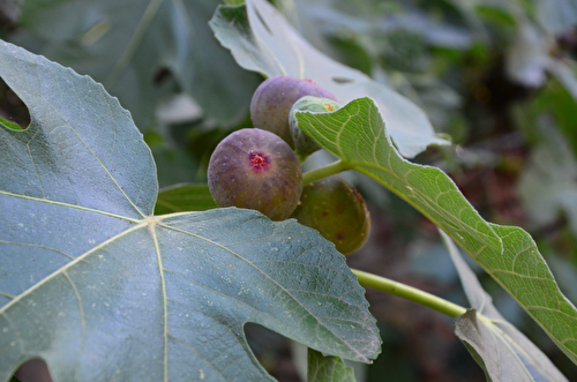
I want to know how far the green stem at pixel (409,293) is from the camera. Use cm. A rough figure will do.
34
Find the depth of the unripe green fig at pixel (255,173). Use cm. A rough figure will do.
29
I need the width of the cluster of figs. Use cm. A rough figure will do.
6
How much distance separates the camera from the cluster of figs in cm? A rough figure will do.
29
